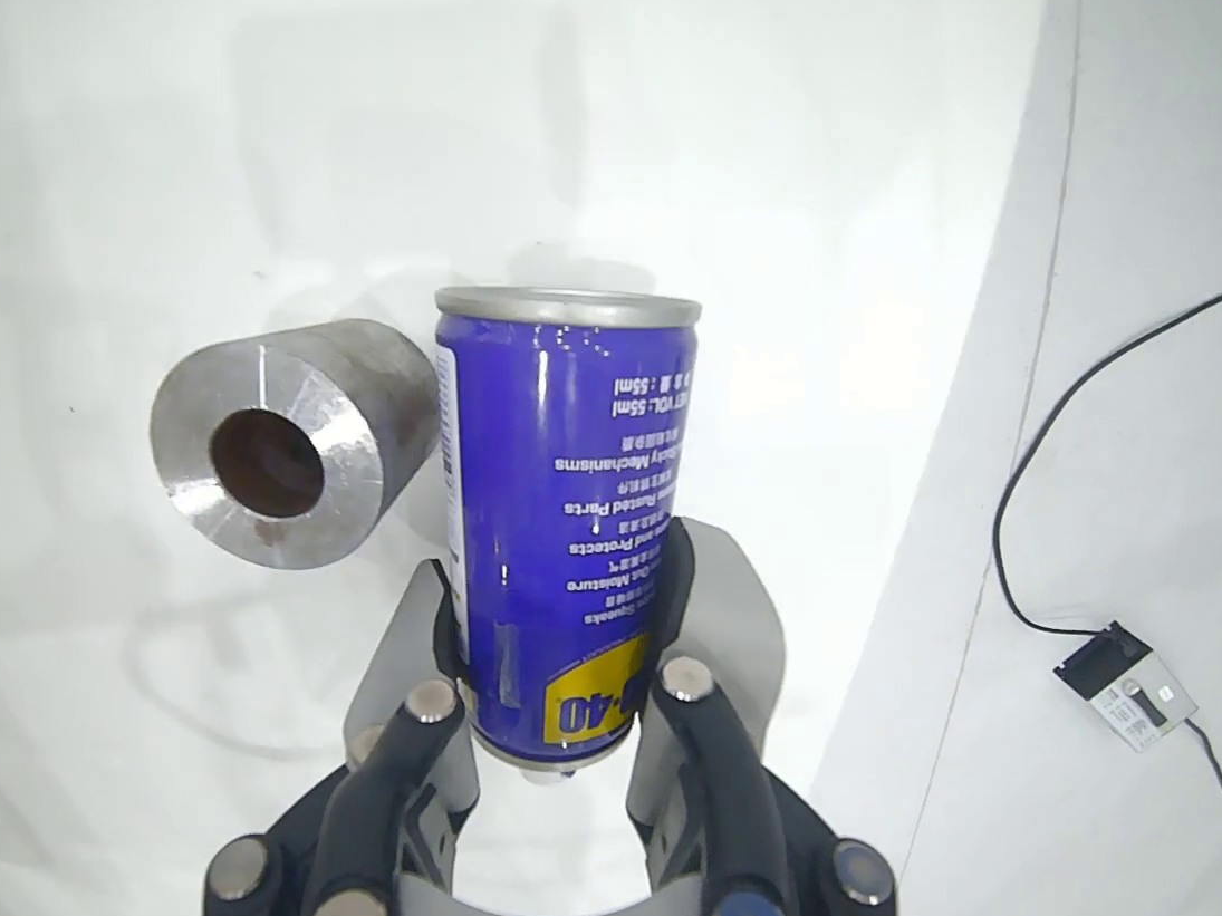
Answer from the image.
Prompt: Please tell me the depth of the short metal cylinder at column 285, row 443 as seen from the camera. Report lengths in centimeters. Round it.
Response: Around 9 centimeters.

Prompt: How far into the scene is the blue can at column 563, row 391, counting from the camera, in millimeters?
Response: Around 77 millimeters.

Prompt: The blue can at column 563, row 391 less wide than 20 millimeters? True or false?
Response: False.

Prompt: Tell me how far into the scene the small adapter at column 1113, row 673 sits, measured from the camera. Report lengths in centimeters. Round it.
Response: Around 82 centimeters.

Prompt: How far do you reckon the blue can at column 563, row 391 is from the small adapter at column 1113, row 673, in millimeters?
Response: Around 1189 millimeters.

